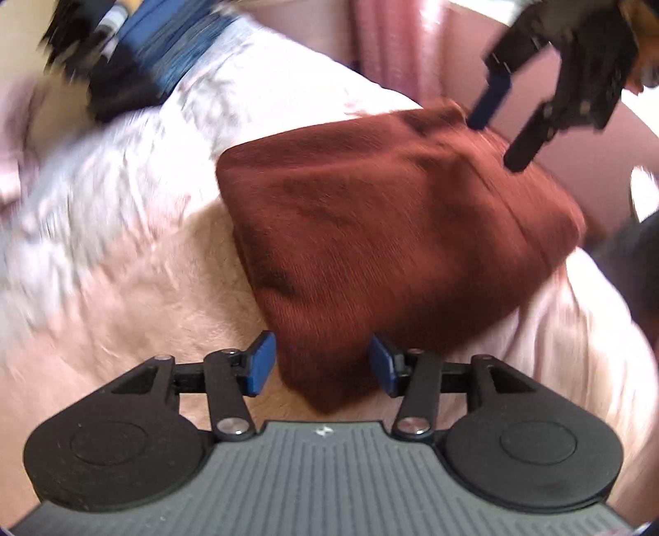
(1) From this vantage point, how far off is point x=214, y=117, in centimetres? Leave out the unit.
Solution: 36.3
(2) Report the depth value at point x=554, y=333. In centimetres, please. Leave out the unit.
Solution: 16.8
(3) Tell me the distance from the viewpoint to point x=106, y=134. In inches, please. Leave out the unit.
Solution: 17.2
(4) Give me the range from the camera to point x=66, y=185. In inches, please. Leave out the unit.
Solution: 15.7
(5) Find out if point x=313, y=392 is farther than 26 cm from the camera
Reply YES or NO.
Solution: NO
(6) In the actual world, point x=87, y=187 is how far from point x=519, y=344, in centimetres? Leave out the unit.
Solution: 58.3
